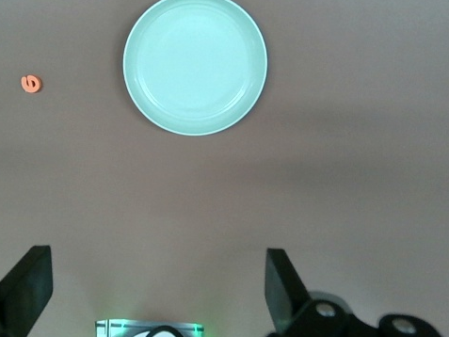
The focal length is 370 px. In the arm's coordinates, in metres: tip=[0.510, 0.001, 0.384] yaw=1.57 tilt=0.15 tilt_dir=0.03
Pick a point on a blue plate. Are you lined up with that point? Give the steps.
Blue plate: at (195, 58)
Spot straight below the gripper: (174, 96)
Gap right in the image ≈ 0.031 m
Gap up in the image ≈ 0.053 m
Image right, in the arm's axes = (cos(yaw), sin(yaw)) = (cos(1.57), sin(1.57)) = (0.001, 1.000)
Image up, in the arm's axes = (-sin(yaw), cos(yaw)) = (-1.000, 0.001)
Move = gap right · image right + gap up · image up = 0.031 · (0.001, 1.000) + 0.053 · (-1.000, 0.001) = (-0.053, 0.031) m
Goal = tip + move = (0.510, 0.001) + (-0.053, 0.031) = (0.457, 0.032) m
Length of the move = √((-0.053)² + 0.031²) = 0.061 m
Lined up (within 0.02 m)? 0.061 ≥ 0.02, so no
